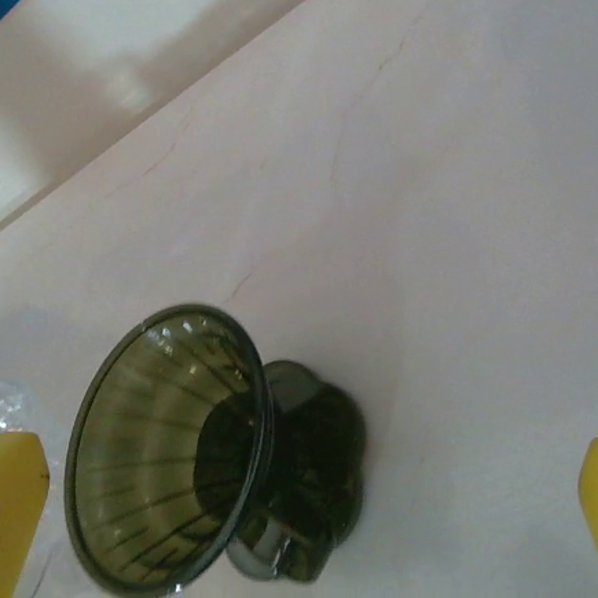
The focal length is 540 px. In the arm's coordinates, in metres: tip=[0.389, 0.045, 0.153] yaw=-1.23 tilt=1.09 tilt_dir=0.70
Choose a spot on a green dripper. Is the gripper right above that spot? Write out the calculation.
Green dripper: pixel (164, 461)
Going straight down, the gripper lands at: (524, 518)
Error right in the picture ≈ -0.140 m
Error up in the picture ≈ 0.025 m
Picture right, in the arm's axes = (cos(yaw), sin(yaw)) = (cos(-1.23), sin(-1.23)) = (0.334, -0.942)
Picture up, in the arm's axes = (-sin(yaw), cos(yaw)) = (0.942, 0.334)
Move = error right × picture right + error up × picture up = -0.140 × (0.334, -0.942) + 0.025 × (0.942, 0.334) = (-0.023, 0.140) m
New position = tip + move = (0.389, 0.045) + (-0.023, 0.140) = (0.366, 0.185) m
Length of the move = √((-0.023)² + 0.140²) = 0.142 m
Lined up (within 0.02 m)? 0.142 ≥ 0.02, so no
